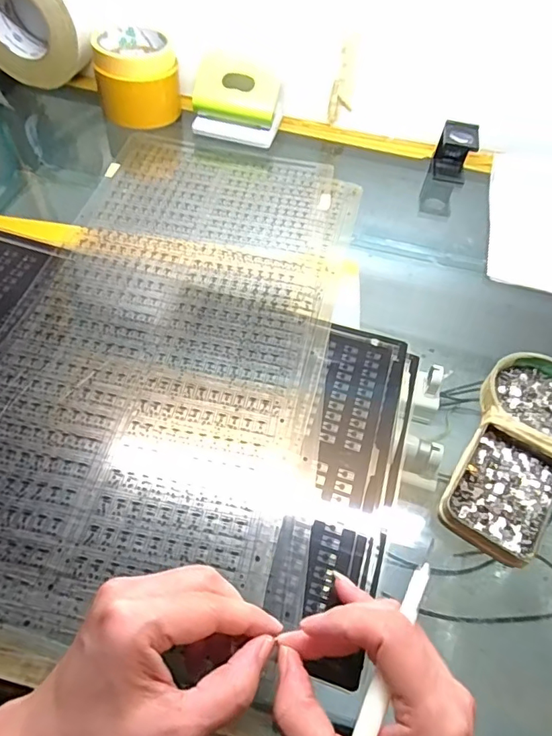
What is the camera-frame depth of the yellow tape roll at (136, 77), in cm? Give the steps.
Edge pixels: (136, 25), (136, 129)
True size across the view ≈ 12.6 cm
Size in the image = 129 - 25 = 104 px
Focal length ≈ 490 px
Distance = focal length × true size / size in the image = 490 × 12.6 / 104 = 59.4 cm
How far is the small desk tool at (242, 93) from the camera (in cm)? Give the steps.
Edge pixels: (237, 52), (237, 143)
True size across the view ≈ 10.9 cm
Size in the image = 143 - 52 = 91 px
Distance = focal length × true size / size in the image = 490 × 10.9 / 91 = 58.7 cm
